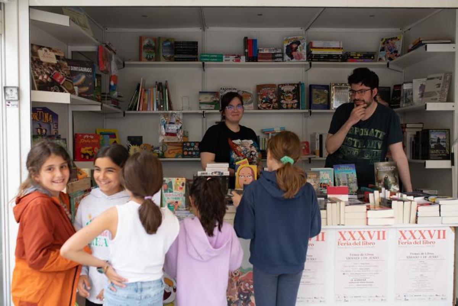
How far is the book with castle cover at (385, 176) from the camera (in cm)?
288.3
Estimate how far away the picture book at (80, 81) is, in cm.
323.0
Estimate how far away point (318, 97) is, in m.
4.875
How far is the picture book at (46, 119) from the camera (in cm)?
301.6
